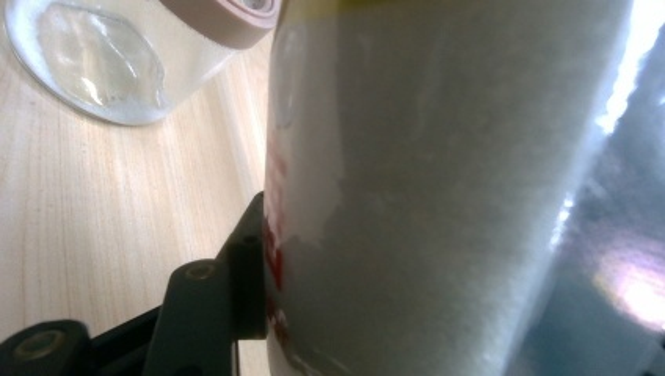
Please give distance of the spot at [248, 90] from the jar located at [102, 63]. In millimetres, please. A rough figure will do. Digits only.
133
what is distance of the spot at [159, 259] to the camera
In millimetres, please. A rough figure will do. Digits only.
161
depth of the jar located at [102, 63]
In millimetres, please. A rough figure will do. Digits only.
146
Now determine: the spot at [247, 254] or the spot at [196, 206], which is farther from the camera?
spot at [196, 206]
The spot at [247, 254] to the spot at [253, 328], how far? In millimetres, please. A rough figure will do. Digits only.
17
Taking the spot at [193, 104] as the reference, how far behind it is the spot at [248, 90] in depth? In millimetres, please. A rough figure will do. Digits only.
55
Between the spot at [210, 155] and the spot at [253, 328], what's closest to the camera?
spot at [253, 328]
